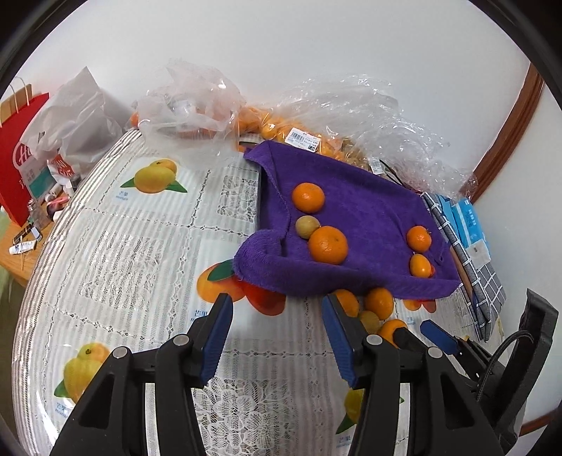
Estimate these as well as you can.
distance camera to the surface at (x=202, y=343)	0.07 m
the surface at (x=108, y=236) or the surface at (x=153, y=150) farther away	the surface at (x=153, y=150)
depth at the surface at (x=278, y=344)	0.17 m
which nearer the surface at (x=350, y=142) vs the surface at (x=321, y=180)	the surface at (x=321, y=180)
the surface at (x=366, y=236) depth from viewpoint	0.28 m
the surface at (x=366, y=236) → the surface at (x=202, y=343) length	0.26 m
